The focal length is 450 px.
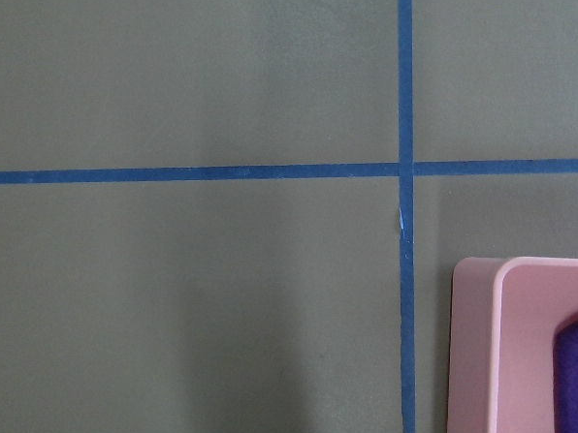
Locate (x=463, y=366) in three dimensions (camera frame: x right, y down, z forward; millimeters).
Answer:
(111, 96, 287)

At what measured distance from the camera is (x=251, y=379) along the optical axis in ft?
1.118

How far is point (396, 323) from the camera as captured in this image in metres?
0.333

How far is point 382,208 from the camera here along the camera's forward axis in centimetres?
33.3

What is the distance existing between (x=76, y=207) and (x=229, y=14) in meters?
0.190

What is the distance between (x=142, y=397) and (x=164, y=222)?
13.8 centimetres

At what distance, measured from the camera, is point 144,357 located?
0.346m

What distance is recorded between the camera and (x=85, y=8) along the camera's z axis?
34.8 centimetres

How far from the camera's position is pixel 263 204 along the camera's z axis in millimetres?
339

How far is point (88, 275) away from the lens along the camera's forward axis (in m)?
0.348

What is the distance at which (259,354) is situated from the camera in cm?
34.0

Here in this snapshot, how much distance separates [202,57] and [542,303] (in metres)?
0.309

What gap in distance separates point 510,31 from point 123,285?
344 millimetres

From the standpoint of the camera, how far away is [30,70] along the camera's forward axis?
13.83 inches

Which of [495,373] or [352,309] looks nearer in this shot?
[495,373]

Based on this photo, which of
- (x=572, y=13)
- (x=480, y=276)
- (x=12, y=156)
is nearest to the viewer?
(x=480, y=276)

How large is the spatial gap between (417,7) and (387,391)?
11.23 inches

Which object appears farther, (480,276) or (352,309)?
(352,309)

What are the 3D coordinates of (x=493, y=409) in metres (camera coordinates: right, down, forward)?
(0.104, 0.098, 0.228)

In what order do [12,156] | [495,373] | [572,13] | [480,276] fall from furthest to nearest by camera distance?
[12,156] → [572,13] → [480,276] → [495,373]

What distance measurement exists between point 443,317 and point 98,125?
0.983ft

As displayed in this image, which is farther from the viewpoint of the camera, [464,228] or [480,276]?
[464,228]

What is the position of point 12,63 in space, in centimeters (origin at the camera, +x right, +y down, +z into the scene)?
(-21.9, -12.1, 35.2)
